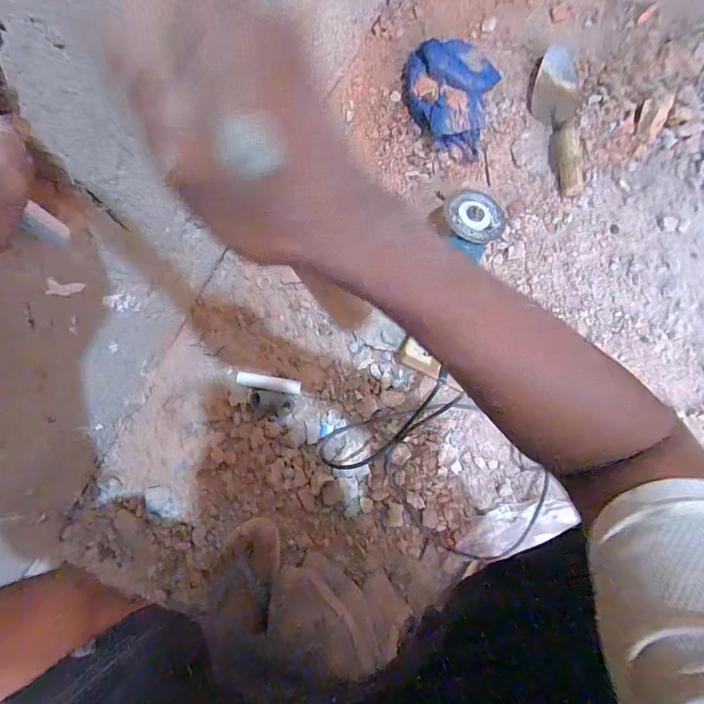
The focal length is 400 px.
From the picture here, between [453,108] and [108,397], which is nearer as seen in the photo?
[108,397]

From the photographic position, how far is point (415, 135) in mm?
731

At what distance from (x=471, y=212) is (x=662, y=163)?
1.338ft

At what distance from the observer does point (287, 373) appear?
662 millimetres

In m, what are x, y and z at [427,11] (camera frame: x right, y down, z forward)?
(0.166, -0.752, 0.881)

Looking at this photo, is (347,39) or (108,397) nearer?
(108,397)

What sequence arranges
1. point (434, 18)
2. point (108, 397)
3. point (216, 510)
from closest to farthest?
point (108, 397)
point (216, 510)
point (434, 18)

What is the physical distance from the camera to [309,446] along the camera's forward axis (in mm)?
666

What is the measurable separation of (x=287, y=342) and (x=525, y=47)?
2.684 feet

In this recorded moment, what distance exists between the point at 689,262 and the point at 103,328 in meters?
0.95

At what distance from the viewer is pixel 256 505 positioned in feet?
2.12

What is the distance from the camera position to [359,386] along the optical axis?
2.230 ft

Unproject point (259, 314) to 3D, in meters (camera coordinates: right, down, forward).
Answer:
(-0.158, -0.064, 0.681)

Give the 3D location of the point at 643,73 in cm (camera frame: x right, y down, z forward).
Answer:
(54.8, -52.4, 75.0)

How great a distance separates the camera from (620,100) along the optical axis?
744 mm

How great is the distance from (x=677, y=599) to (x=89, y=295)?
21.41 inches

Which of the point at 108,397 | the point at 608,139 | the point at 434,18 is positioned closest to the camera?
the point at 108,397

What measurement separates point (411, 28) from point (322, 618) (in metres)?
1.10

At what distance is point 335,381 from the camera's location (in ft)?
2.23

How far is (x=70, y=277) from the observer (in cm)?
41.5

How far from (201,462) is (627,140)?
95.4cm

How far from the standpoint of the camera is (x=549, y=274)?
713mm
